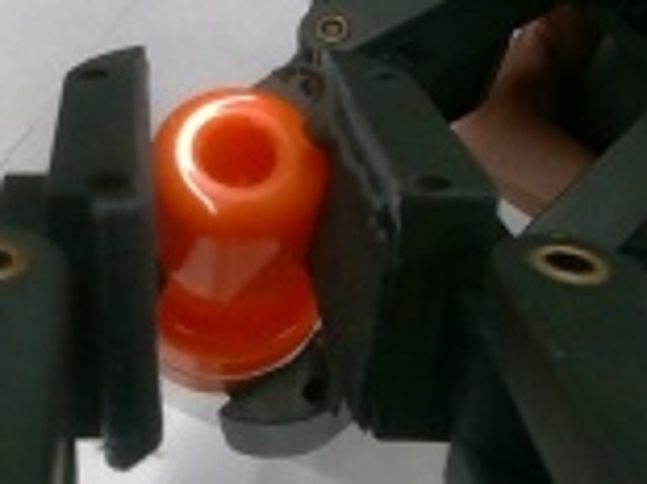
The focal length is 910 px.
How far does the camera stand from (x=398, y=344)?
8.6 centimetres

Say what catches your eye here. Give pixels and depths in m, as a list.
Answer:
- orange stamp (235, 264): 0.099 m

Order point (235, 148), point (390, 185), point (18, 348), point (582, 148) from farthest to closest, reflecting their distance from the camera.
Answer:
point (582, 148) → point (235, 148) → point (390, 185) → point (18, 348)

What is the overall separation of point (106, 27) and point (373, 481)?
6.43 inches

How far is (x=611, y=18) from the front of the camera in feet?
0.51

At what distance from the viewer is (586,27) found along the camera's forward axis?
177mm

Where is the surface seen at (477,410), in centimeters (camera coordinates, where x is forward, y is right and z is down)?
(8.2, 1.3, 1.5)

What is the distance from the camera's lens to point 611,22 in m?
0.16

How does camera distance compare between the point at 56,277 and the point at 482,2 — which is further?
the point at 482,2

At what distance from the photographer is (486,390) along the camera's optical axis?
0.08 m

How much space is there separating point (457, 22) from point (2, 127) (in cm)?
14.0

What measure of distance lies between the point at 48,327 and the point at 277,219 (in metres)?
0.04

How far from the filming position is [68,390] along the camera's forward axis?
0.213 ft

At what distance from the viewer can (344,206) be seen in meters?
0.10

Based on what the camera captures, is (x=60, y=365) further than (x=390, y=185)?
No

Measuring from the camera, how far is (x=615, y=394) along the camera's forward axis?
64 mm

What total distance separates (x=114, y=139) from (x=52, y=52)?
0.19 metres

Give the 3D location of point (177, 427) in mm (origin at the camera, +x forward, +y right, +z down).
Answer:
(195, -32, 40)
